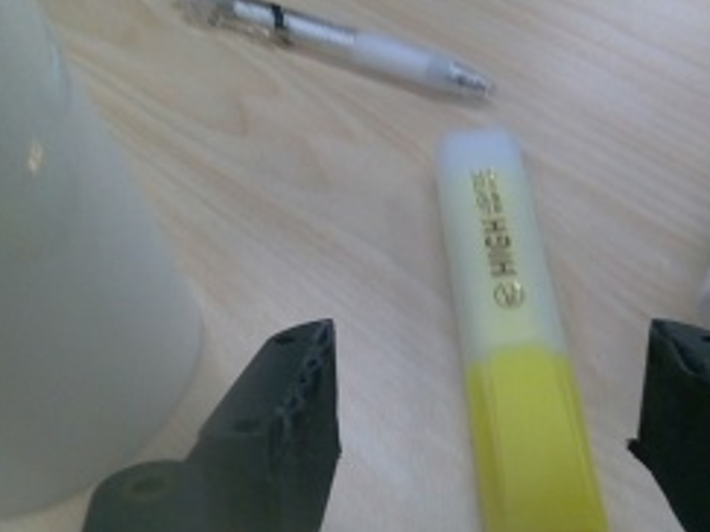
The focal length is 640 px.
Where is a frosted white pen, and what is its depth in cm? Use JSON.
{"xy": [372, 51], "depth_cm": 22.1}
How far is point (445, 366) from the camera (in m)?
0.157
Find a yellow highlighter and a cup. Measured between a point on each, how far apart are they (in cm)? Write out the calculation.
Yellow highlighter: at (544, 513), depth ≈ 12.1 cm
Cup: at (10, 320), depth ≈ 10.4 cm
Gap across the image ≈ 9.8 cm
Depth gap = 12.1 − 10.4 = 1.7 cm
Straight-line distance = √(gap across the image² + depth gap²) = √(9.8² + 1.7²) = 9.9 cm
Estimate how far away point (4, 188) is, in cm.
9.4
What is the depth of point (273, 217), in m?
0.189
